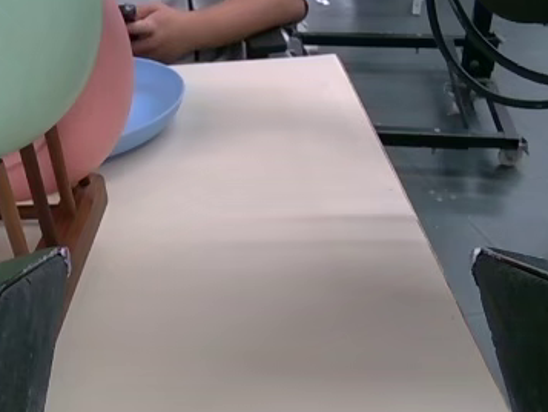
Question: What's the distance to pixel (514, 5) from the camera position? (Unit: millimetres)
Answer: ~331 millimetres.

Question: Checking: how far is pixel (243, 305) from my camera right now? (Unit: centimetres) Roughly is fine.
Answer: ~32 centimetres.

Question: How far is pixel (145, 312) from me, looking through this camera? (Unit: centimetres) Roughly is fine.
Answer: ~32 centimetres.

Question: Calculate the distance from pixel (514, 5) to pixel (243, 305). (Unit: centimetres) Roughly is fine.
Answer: ~21 centimetres.

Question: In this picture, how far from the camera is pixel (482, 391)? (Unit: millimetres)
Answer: ~271 millimetres.

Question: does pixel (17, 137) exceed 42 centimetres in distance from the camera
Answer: No.

